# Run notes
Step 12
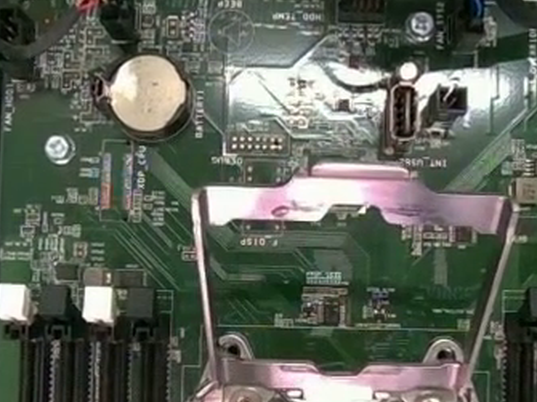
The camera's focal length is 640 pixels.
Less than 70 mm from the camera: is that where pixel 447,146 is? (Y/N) N
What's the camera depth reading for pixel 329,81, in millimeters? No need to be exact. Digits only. 172
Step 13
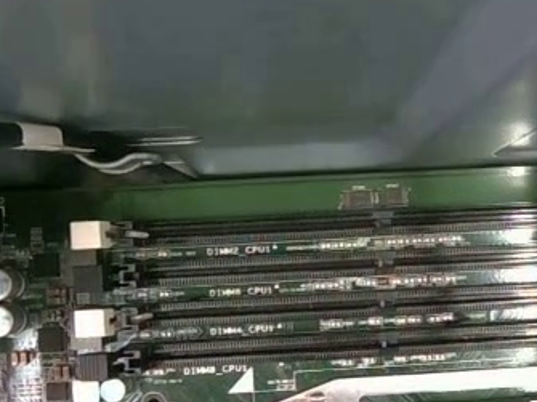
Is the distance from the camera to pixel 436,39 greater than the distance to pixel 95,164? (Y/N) N
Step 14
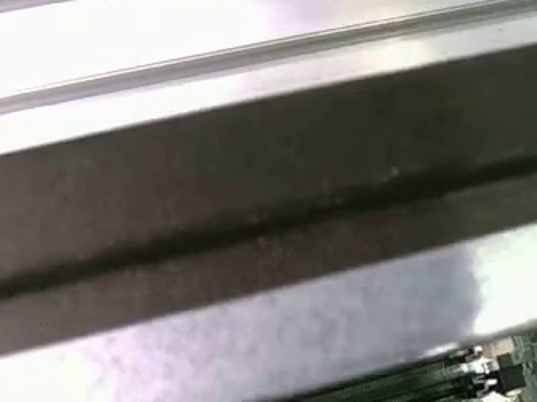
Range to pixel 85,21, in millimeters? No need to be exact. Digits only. 234
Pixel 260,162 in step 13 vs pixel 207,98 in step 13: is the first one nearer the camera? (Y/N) N
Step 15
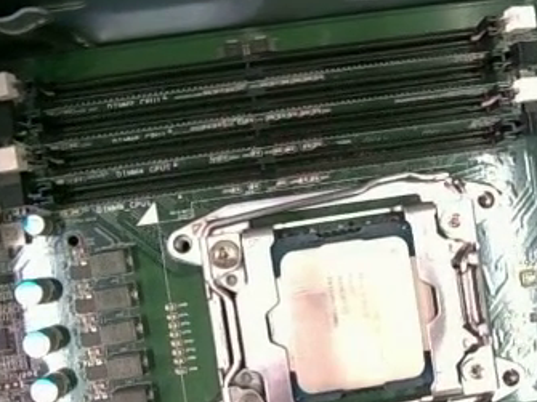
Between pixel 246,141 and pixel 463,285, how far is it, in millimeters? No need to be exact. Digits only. 79
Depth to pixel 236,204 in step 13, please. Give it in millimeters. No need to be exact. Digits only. 165
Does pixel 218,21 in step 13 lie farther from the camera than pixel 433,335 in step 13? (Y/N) N
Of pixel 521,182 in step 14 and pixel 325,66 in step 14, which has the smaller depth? pixel 521,182 in step 14
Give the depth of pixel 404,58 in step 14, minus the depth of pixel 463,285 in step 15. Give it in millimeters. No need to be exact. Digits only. 46
